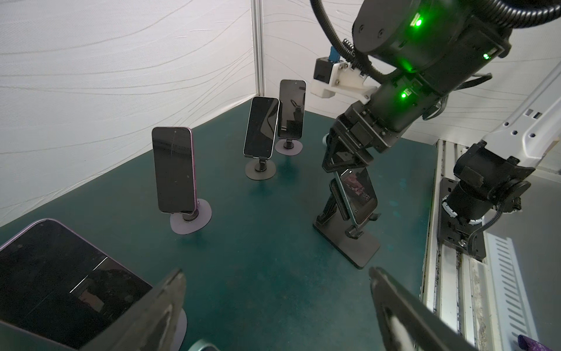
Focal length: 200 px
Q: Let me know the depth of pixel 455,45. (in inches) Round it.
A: ~6 in
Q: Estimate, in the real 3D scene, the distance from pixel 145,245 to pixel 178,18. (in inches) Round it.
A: ~22 in
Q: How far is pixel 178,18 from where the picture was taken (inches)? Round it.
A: ~22 in
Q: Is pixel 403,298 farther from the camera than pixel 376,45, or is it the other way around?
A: pixel 376,45
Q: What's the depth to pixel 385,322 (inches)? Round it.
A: ~3 in
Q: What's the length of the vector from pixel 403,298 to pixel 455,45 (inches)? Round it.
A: ~7 in
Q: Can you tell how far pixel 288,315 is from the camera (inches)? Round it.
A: ~11 in
